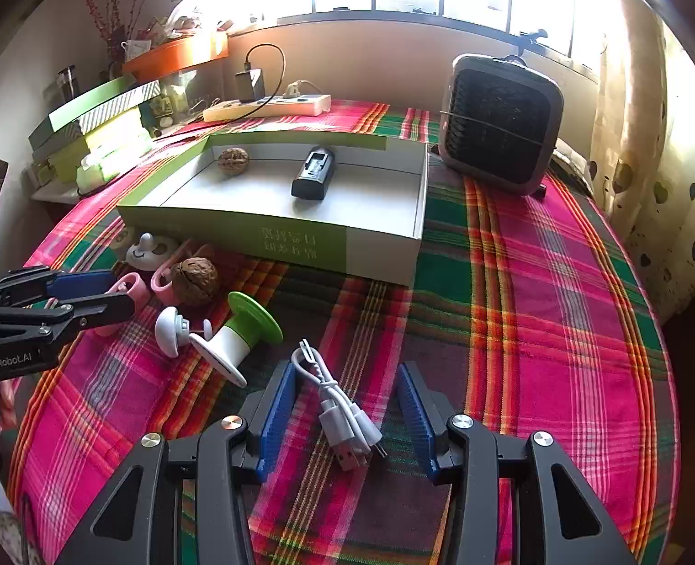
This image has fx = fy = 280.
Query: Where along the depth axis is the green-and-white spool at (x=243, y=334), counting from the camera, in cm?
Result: The distance between the lens and the green-and-white spool at (x=243, y=334) is 11.5 cm.
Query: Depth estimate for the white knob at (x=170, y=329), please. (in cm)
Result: Looking through the camera, the white knob at (x=170, y=329) is about 11.5 cm away.
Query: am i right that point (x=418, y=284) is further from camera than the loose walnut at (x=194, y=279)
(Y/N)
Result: Y.
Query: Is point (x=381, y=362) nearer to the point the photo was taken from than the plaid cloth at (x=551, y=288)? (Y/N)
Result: Y.
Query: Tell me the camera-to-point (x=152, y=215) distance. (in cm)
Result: Point (x=152, y=215) lies at roughly 16.9 cm from the camera.
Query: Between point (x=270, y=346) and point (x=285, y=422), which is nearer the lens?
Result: Of point (x=285, y=422) and point (x=270, y=346), nearest the camera position is point (x=285, y=422).
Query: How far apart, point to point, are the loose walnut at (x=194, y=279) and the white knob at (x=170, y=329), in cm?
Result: The real-world distance between the loose walnut at (x=194, y=279) and the white knob at (x=170, y=329) is approximately 3.0 cm.
